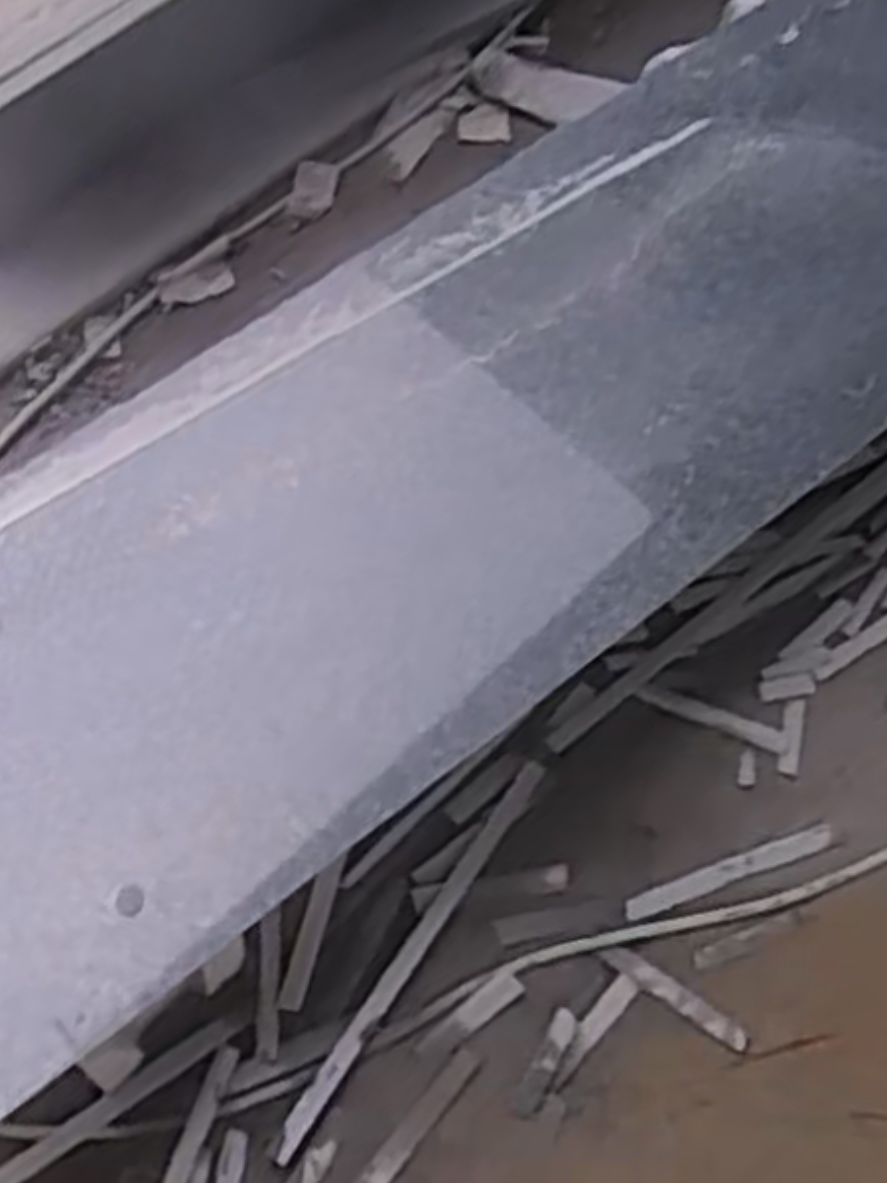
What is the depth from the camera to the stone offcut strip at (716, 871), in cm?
111.8
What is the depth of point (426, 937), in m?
1.084
